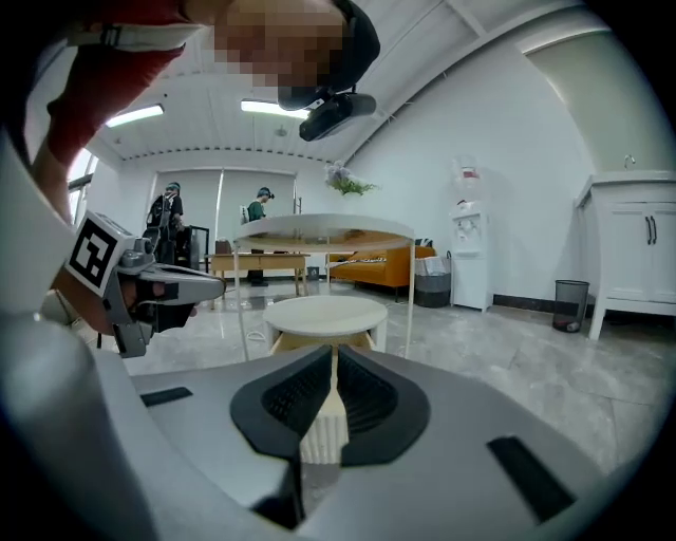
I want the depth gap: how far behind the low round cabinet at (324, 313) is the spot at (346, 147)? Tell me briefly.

About 2.515 metres further away.

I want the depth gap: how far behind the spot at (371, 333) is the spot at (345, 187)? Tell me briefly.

About 0.245 metres further away.

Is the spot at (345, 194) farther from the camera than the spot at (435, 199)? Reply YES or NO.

NO

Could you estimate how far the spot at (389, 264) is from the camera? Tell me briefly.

Estimated at 1.395 metres.

